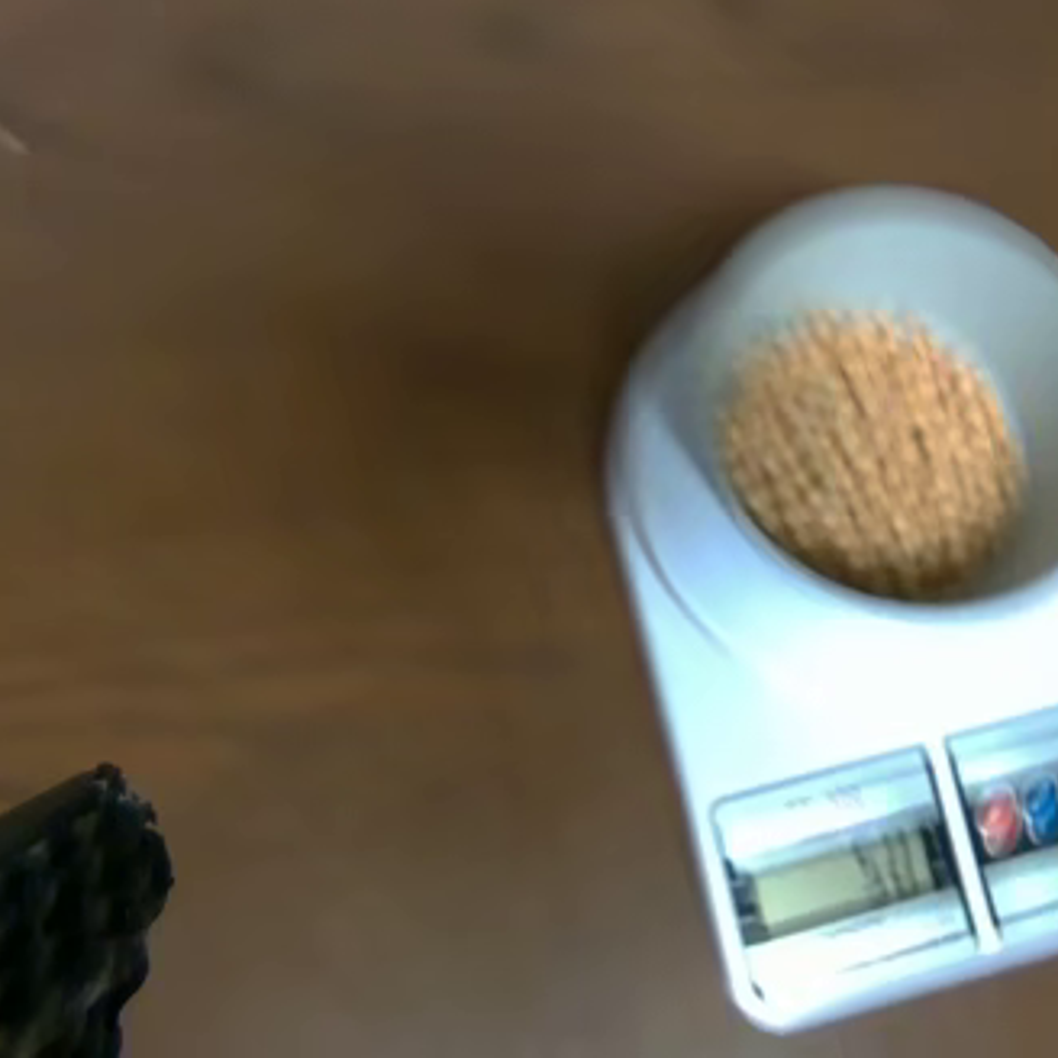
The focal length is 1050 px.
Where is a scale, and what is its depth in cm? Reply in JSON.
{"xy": [898, 733], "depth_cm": 31.1}
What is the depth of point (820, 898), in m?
0.299
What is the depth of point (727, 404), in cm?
30.6
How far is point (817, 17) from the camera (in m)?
0.419
